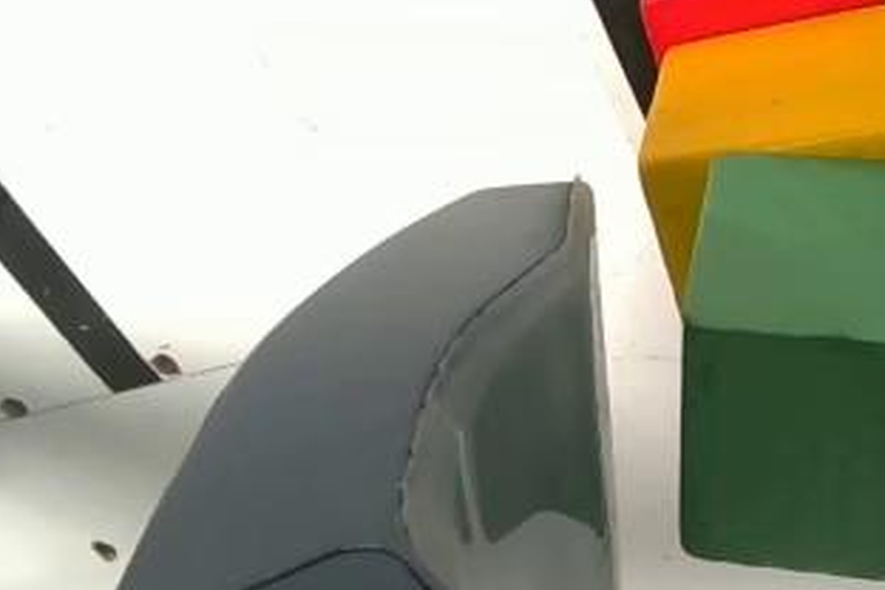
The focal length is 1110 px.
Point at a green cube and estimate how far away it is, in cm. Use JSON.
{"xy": [863, 302], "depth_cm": 12.0}
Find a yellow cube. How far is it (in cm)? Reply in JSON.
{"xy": [821, 89], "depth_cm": 16.1}
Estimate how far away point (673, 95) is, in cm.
17.4
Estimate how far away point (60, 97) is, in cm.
26.9
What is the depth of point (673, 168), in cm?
16.0
